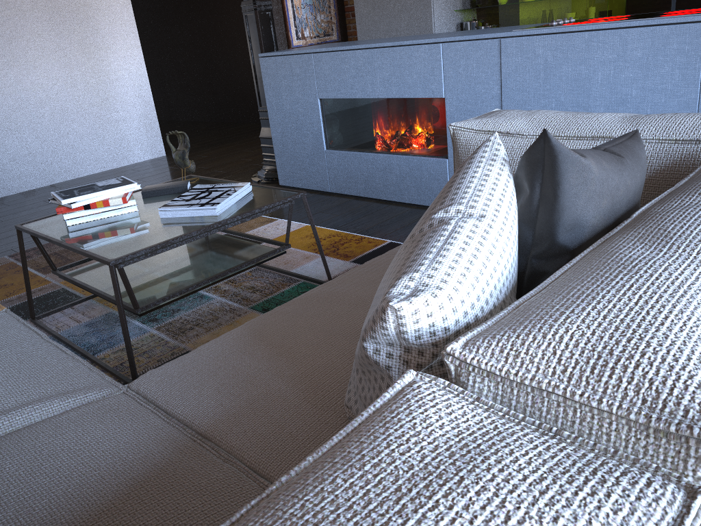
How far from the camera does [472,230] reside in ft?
2.50

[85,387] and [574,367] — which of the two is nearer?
[574,367]

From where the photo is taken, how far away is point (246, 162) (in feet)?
16.2

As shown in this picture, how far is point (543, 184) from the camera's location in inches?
34.9

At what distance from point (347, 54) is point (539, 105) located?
113cm

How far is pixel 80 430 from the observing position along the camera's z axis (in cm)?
99

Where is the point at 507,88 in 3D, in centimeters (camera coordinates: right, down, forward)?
(69, -78, 266)

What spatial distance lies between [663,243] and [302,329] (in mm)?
694

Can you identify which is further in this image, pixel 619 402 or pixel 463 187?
pixel 463 187

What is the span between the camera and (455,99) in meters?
2.87

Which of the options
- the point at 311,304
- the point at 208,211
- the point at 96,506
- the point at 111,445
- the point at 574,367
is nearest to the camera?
the point at 574,367

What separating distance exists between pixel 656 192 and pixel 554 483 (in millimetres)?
1157

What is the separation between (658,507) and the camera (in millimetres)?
388

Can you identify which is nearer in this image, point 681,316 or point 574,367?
point 574,367

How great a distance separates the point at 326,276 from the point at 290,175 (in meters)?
1.59

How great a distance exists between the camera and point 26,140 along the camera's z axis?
15.8 ft

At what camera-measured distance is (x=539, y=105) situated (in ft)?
8.49

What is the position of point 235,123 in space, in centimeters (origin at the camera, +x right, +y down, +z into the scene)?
(-137, -171, 723)

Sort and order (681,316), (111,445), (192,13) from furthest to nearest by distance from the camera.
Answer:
1. (192,13)
2. (111,445)
3. (681,316)

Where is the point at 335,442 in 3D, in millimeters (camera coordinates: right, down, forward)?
(-13, 145, 501)

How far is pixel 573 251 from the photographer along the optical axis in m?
0.90

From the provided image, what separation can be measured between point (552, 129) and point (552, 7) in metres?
4.01

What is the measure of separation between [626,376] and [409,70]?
2.70 m
